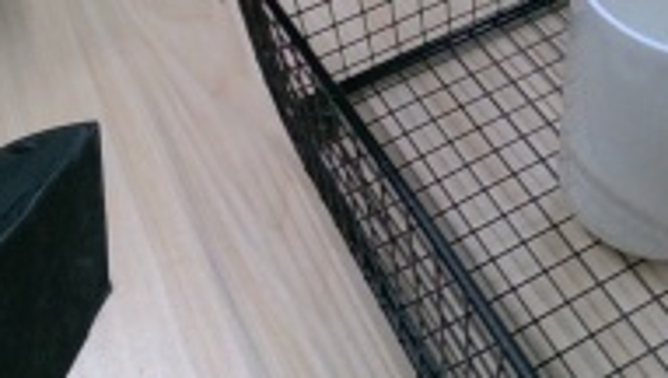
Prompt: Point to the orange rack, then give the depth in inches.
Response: not in the image

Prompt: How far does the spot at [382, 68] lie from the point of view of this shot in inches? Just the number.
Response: 13.0

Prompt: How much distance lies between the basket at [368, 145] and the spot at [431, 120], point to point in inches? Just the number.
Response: 5.1

